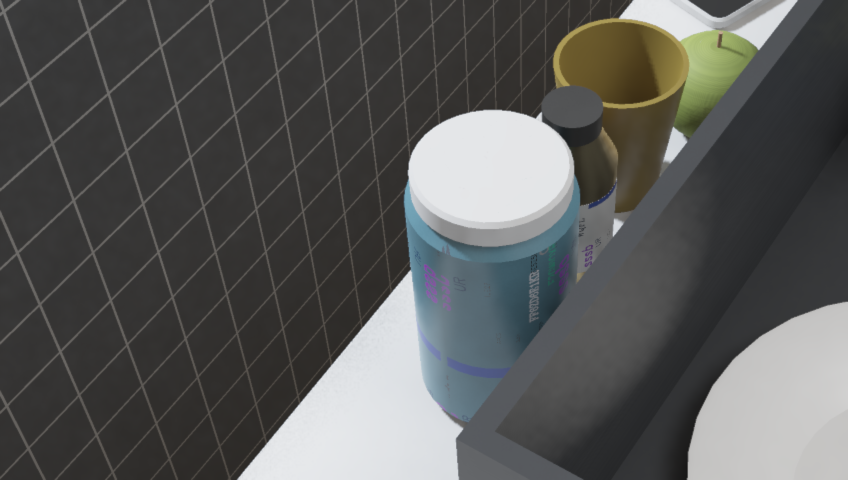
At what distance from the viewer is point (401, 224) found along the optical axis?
147.7cm

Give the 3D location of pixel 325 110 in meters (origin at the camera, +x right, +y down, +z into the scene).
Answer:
(-0.090, -0.119, 1.240)

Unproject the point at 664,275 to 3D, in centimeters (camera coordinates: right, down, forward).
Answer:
(10.3, 1.5, 57.7)

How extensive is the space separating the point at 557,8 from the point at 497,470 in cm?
121.3

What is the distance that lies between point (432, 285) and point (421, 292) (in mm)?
17

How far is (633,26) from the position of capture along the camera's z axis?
0.733 metres

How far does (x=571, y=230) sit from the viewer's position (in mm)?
587

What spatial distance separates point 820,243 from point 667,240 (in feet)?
0.696

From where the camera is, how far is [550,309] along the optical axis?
61.1 cm

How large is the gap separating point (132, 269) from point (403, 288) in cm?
40.5

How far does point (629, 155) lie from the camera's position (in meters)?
0.721

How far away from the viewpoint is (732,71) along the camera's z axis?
75.3 cm

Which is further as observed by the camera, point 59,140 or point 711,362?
point 59,140

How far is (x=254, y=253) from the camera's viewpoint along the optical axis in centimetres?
123.0

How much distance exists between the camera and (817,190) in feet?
2.500

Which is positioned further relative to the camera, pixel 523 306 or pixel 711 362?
pixel 711 362

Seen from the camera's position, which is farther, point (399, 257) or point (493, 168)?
point (399, 257)
